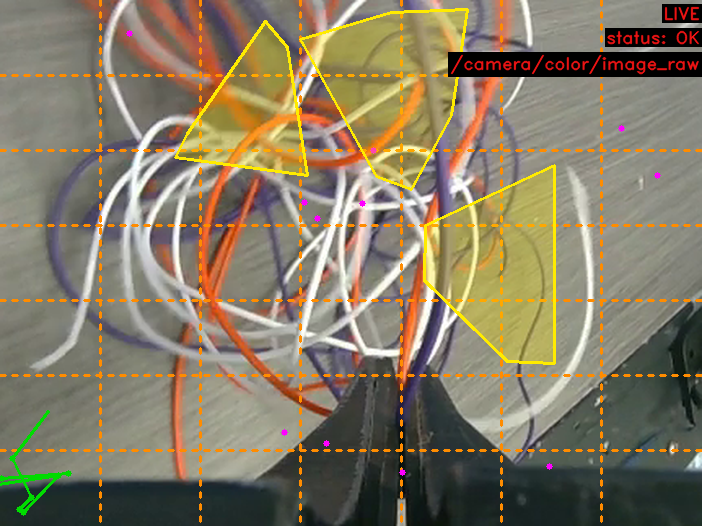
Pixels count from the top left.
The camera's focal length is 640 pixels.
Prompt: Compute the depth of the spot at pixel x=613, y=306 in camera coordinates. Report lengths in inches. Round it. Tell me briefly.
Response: 14 inches.

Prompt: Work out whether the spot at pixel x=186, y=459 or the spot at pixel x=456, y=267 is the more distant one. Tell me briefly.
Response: The spot at pixel x=456, y=267, by depth.

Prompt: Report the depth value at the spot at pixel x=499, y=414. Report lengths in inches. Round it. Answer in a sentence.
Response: I'd estimate 12 inches.

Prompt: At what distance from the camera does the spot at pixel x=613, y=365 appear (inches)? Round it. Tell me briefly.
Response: About 14 inches.

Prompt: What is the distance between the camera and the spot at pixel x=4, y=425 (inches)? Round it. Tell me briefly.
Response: 7 inches.

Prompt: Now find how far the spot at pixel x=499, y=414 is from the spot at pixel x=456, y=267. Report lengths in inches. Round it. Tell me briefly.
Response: About 3 inches apart.

